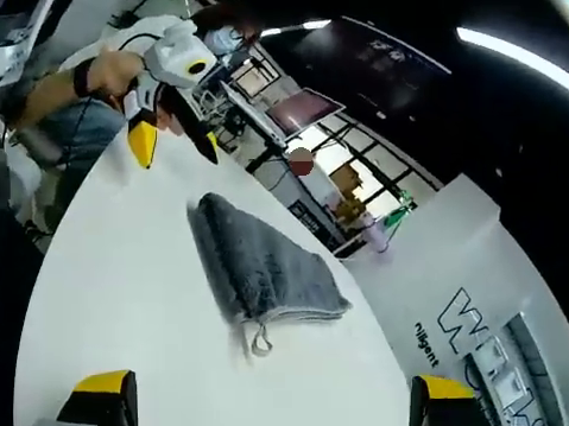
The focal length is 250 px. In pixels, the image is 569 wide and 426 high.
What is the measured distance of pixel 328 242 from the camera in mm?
2834

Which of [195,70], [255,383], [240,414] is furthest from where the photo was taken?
[195,70]

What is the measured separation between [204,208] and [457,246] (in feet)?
10.195

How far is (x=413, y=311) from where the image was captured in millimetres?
2481

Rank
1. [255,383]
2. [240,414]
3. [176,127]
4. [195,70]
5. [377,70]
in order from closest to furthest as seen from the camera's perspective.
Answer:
[240,414]
[255,383]
[195,70]
[176,127]
[377,70]

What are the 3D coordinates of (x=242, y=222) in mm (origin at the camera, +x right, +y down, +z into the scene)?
(-51, 11, 306)

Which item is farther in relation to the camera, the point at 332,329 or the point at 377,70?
the point at 377,70

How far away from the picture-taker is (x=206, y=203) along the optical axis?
11.74 inches

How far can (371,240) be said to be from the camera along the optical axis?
2.629 meters

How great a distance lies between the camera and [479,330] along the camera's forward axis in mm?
1990

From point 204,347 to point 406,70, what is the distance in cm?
92.3

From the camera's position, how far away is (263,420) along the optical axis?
0.155 metres

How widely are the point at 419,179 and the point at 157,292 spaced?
438.8cm

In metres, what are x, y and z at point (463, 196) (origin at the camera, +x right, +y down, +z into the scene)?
(2.299, -0.326, 2.635)

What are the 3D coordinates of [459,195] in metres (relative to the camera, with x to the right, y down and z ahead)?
(2.247, -0.337, 2.679)

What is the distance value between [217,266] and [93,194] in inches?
5.94

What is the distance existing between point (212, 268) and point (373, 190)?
431.0 cm

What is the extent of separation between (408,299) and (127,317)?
3038 mm

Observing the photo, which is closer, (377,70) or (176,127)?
(176,127)

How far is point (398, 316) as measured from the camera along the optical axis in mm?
2546

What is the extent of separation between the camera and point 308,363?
28.6cm

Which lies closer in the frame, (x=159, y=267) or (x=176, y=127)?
(x=159, y=267)

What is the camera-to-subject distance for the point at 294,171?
2.588 m
